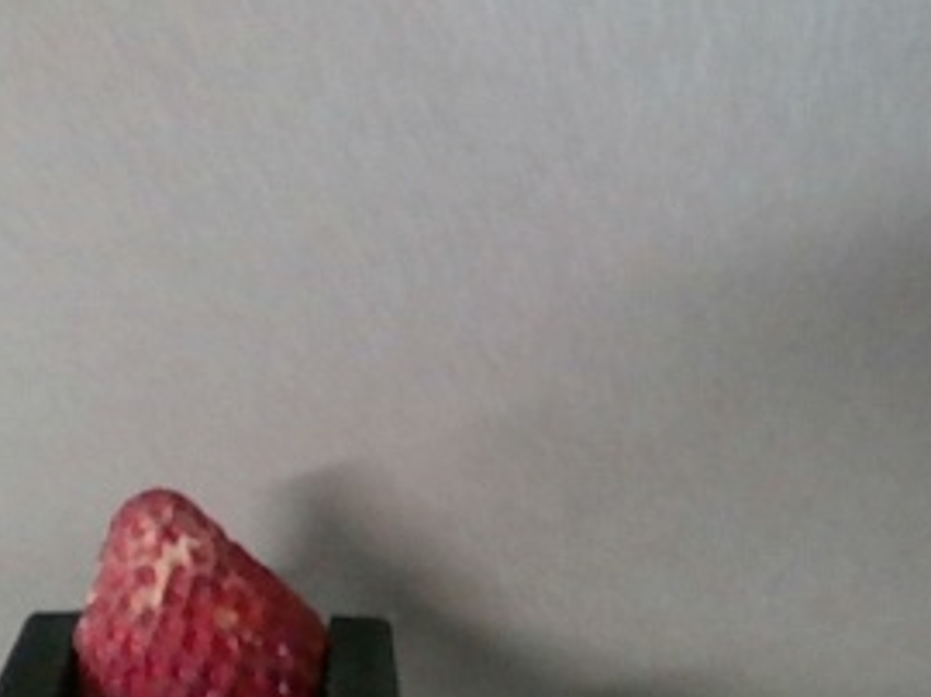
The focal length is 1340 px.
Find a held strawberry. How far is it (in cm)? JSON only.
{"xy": [198, 671], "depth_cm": 13.9}
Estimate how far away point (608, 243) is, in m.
0.15
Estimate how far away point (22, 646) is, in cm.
15.1
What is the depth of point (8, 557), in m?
0.20
